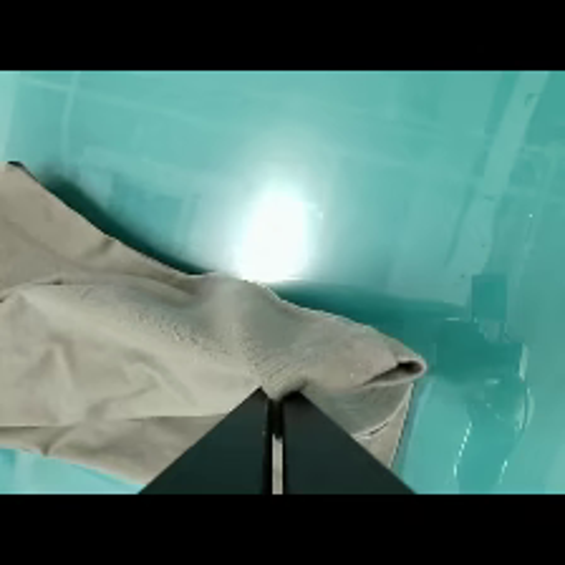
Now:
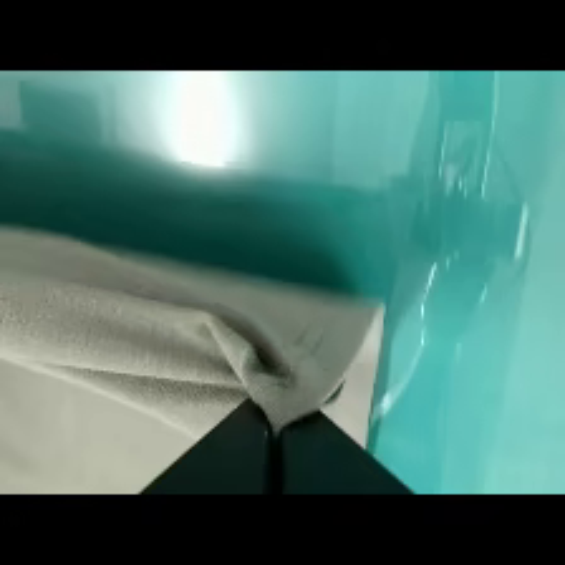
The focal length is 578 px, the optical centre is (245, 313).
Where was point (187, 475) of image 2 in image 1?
on the gripper
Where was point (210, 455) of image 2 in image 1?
on the gripper
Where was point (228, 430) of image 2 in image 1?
on the gripper
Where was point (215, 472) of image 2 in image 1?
on the gripper
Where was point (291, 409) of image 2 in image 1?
on the gripper
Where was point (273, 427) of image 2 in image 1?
on the gripper
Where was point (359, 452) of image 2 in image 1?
on the gripper
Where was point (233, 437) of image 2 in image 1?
on the gripper
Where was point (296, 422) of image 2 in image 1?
on the gripper
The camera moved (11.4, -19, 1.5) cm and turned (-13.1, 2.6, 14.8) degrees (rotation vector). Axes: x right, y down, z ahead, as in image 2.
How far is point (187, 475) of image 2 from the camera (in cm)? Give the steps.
In image 1: it moves with the camera, so can't triangulate
Depth by eye ~ 11.0 cm
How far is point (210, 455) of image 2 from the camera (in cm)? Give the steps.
In image 1: it moves with the camera, so can't triangulate
Depth by eye ~ 11.9 cm
